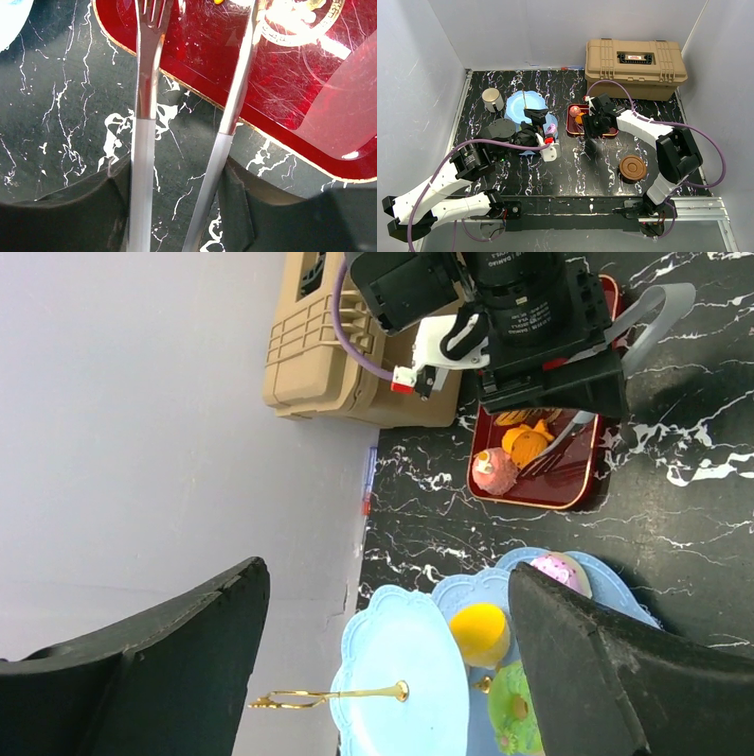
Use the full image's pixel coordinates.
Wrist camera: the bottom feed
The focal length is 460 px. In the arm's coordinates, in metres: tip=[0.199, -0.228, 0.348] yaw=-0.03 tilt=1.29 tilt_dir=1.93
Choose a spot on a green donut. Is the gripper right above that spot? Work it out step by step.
Green donut: pixel (514, 709)
Where the gripper would land: (740, 593)
Error right in the picture ≈ -0.120 m
Error up in the picture ≈ -0.086 m
Picture right, in the arm's axes = (cos(yaw), sin(yaw)) = (cos(-0.03), sin(-0.03)) = (1.000, -0.030)
Picture up, in the arm's axes = (-sin(yaw), cos(yaw)) = (0.030, 1.000)
Move = error right × picture right + error up × picture up = -0.120 × (1.000, -0.030) + (-0.086) × (0.030, 1.000) = (-0.123, -0.082) m
Goal = tip + move = (0.199, -0.228) + (-0.123, -0.082) = (0.076, -0.310) m
Distance to move = √((-0.123)² + (-0.082)²) = 0.148 m
Lined up (within 0.02 m)? 0.148 ≥ 0.02, so no
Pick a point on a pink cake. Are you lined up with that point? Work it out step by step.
Pink cake: pixel (493, 470)
Where the gripper would land: (740, 593)
Error right in the picture ≈ -0.212 m
Error up in the picture ≈ 0.147 m
Picture right, in the arm's axes = (cos(yaw), sin(yaw)) = (cos(-0.03), sin(-0.03)) = (1.000, -0.030)
Picture up, in the arm's axes = (-sin(yaw), cos(yaw)) = (0.030, 1.000)
Move = error right × picture right + error up × picture up = -0.212 × (1.000, -0.030) + 0.147 × (0.030, 1.000) = (-0.208, 0.153) m
Goal = tip + move = (0.199, -0.228) + (-0.208, 0.153) = (-0.009, -0.075) m
Distance to move = √((-0.208)² + 0.153²) = 0.258 m
Lined up (within 0.02 m)? 0.258 ≥ 0.02, so no
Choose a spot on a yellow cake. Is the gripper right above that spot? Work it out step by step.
Yellow cake: pixel (480, 632)
Where the gripper would land: (740, 593)
Error right in the picture ≈ -0.145 m
Error up in the picture ≈ -0.029 m
Picture right, in the arm's axes = (cos(yaw), sin(yaw)) = (cos(-0.03), sin(-0.03)) = (1.000, -0.030)
Picture up, in the arm's axes = (-sin(yaw), cos(yaw)) = (0.030, 1.000)
Move = error right × picture right + error up × picture up = -0.145 × (1.000, -0.030) + (-0.029) × (0.030, 1.000) = (-0.146, -0.025) m
Goal = tip + move = (0.199, -0.228) + (-0.146, -0.025) = (0.053, -0.253) m
Distance to move = √((-0.146)² + (-0.025)²) = 0.148 m
Lined up (within 0.02 m)? 0.148 ≥ 0.02, so no
